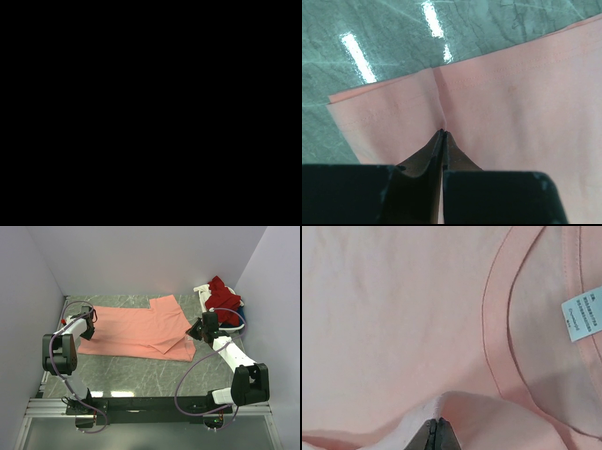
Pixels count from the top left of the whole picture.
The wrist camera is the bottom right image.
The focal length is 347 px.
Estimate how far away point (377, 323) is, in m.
0.320
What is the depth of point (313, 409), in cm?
40.7
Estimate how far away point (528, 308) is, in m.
0.237
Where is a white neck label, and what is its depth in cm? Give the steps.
Pixel: (595, 311)
Edges: (586, 292), (601, 329)
Apparent size = √((601 - 586)² + (329 - 292)²) = 40 px
True size ≈ 2.5 cm
Distance = focal length · true size / apparent size = 347 · 2.5 / 40 = 21.7 cm
